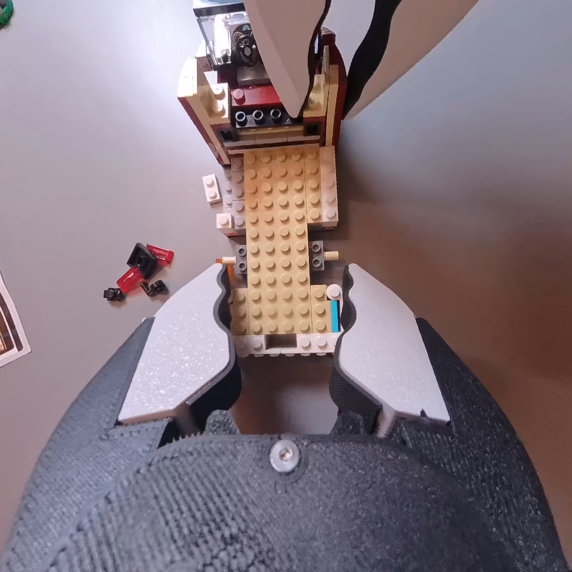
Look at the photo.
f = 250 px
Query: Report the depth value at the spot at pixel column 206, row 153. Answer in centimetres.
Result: Estimated at 15.7 centimetres.
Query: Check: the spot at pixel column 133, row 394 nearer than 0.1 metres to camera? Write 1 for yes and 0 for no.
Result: 1
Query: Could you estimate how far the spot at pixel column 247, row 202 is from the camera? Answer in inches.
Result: That's 5.3 inches.
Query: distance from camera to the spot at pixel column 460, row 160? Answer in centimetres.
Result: That's 14.4 centimetres.
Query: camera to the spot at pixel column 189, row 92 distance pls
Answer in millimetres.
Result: Depth: 99 millimetres.
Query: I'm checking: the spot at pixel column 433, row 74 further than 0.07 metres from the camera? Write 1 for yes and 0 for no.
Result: 1
